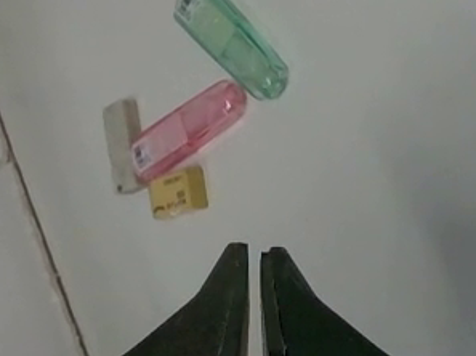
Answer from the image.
camera to the yellow eraser at x=180, y=191 distance pls
Answer: 33.3 centimetres
What does the pink marker measure across?
Answer: 2.6 centimetres
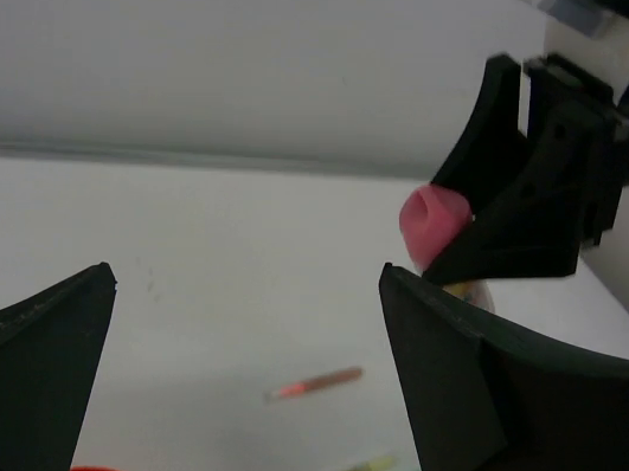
camera to the pink cap at x=436, y=212 distance pls
Answer: 26.4 centimetres
What does the pink cap at x=436, y=212 measure across?
Answer: 4.3 centimetres
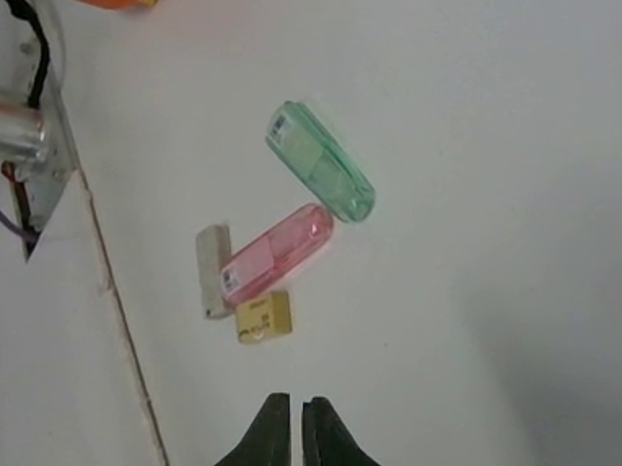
camera to the yellow eraser distance pls
Answer: 33.9 centimetres
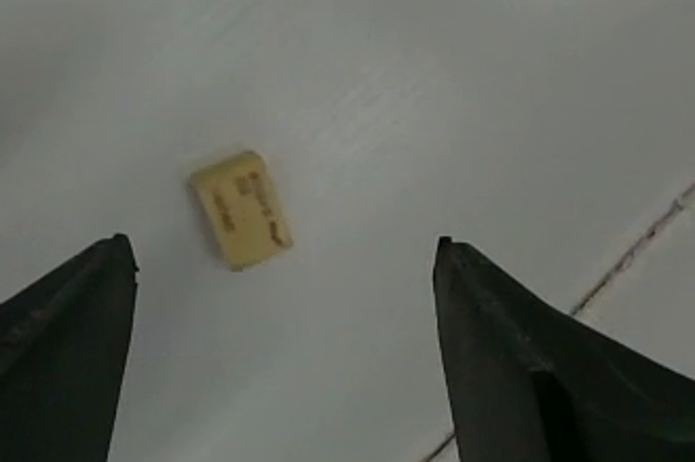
camera to the small pale yellow block eraser distance pls
Answer: 25.9 centimetres
